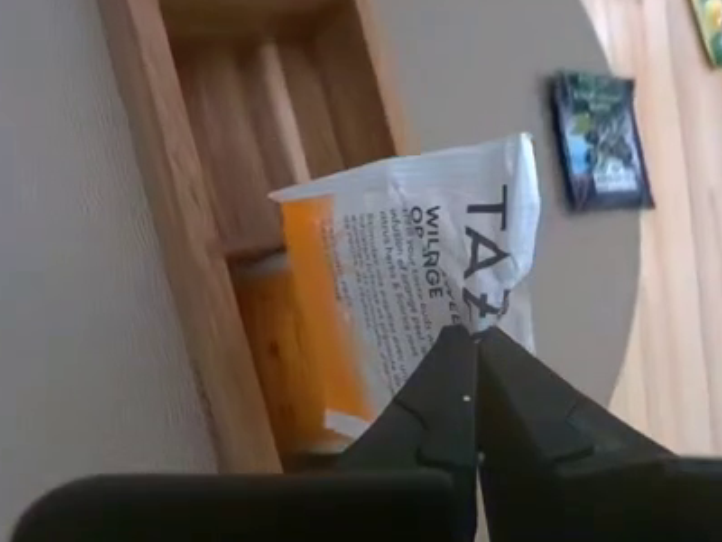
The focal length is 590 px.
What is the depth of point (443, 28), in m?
0.28
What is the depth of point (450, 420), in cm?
6.9
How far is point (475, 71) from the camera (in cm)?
28.4
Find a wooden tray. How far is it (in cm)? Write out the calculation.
Position in the image: (233, 4)
Edges: (152, 204), (396, 146)
Size in pixels = sqrt((396 - 152)^2 + (204 - 146)^2) = 251 px
Real size: about 8.0 cm
Depth = focal length * real size / size in pixels = 590 * 8.0 / 251 = 18.8 cm
